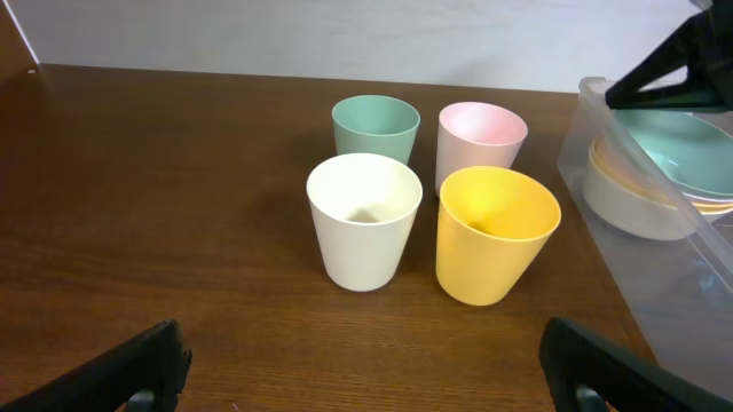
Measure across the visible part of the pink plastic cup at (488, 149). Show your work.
True size ≈ 6.8 cm
Edges: (438, 147), (517, 151)
Apparent size = √((517 - 438)² + (151 - 147)²) = 79 px
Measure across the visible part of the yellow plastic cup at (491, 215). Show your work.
True size ≈ 10.0 cm
Edges: (442, 285), (522, 174)
Apparent size = √((522 - 442)² + (285 - 174)²) = 137 px
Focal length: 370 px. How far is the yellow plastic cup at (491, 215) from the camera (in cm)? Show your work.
Distance from the camera = focal length · true size / apparent size = 370 · 10.0 / 137 = 27.0 cm
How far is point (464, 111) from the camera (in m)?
0.35
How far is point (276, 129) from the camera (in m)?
0.47
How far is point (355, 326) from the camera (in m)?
0.27
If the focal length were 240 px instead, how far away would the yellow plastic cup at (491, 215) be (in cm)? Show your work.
Distance from the camera = focal length · true size / apparent size = 240 · 10.0 / 137 = 17.5 cm
